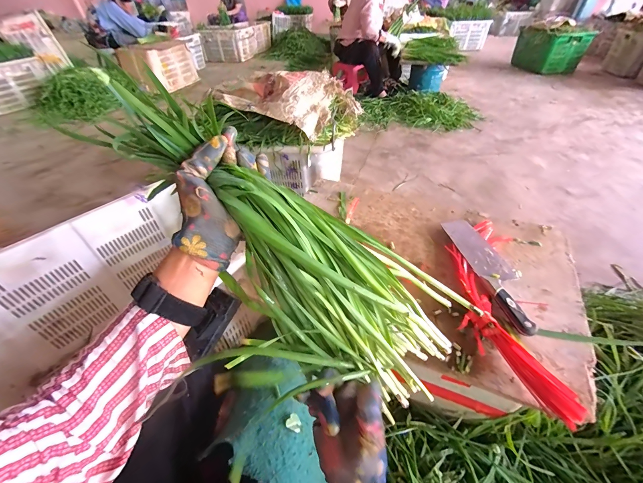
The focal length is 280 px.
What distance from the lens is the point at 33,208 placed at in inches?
56.18

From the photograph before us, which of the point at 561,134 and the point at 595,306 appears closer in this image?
the point at 595,306

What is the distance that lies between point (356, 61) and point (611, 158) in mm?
1813

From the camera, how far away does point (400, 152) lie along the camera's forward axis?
171.8 cm

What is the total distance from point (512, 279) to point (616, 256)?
0.952 m

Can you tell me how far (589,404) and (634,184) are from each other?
167.9cm

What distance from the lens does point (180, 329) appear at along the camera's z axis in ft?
0.893

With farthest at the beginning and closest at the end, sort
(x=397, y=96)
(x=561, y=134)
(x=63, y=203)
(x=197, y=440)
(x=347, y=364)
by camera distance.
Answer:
(x=397, y=96) > (x=561, y=134) > (x=63, y=203) > (x=197, y=440) > (x=347, y=364)

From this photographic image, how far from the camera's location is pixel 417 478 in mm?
501

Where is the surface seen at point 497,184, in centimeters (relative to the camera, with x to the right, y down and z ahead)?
(88.7, -28.6, 141.8)

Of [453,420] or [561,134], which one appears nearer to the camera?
[453,420]

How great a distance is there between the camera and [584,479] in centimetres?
54.1

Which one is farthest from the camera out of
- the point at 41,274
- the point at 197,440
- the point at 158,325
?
the point at 41,274

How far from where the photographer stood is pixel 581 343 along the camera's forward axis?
45.8 centimetres

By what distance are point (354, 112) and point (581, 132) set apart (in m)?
1.842

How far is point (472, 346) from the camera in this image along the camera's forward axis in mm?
460

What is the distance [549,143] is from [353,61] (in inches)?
59.91

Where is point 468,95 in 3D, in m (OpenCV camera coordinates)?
(1.228, -1.221, 2.356)

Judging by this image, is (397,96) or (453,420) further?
(397,96)

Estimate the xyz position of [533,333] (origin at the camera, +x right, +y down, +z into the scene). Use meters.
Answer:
(0.342, 0.148, 0.453)

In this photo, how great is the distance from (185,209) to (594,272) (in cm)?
133.9

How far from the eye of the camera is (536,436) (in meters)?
0.564

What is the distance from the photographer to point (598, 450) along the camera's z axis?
547 mm
